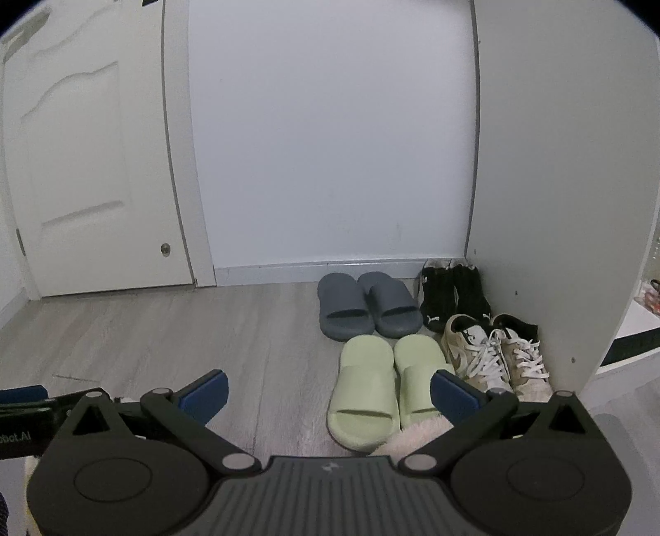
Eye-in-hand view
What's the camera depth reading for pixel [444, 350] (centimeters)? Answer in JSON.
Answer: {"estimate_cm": 57.1}
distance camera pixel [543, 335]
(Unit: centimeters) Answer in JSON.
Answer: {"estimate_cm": 49.1}
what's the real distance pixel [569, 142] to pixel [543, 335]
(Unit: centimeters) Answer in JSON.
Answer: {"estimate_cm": 36.7}
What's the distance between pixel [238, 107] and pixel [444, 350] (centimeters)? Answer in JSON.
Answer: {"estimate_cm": 82.1}
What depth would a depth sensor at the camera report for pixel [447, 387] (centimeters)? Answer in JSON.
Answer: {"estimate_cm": 10.6}
